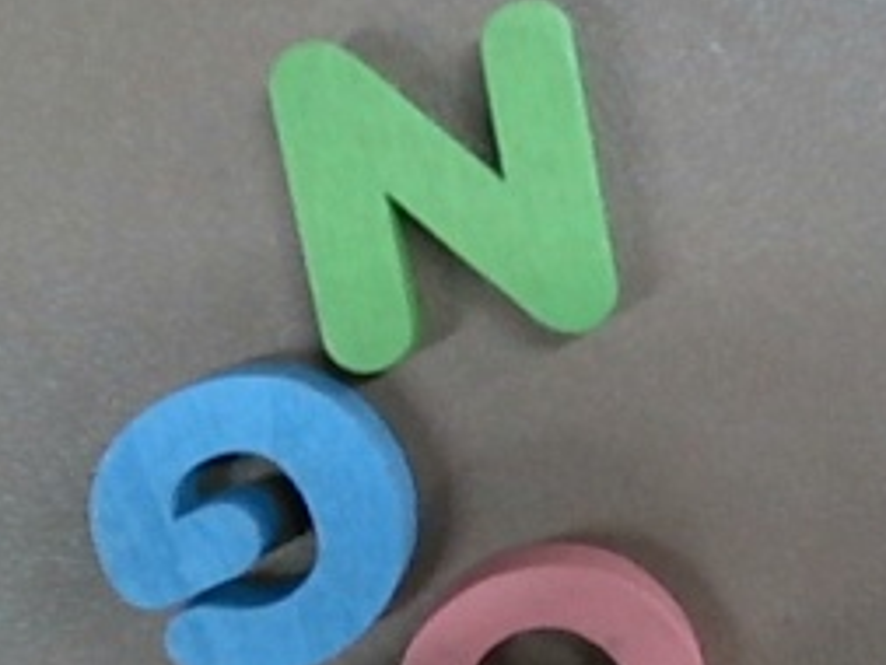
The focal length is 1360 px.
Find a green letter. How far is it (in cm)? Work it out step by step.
Location: (365, 159)
Edges: (300, 216), (592, 159)
Size in the image = sqrt((592 - 300)**2 + (216 - 159)**2) = 298 px
True size ~ 2.8 cm
Depth = focal length * true size / size in the image = 1360 * 2.8 / 298 = 12.8 cm
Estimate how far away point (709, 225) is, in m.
0.137
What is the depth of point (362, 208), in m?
0.129
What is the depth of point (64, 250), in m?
0.138
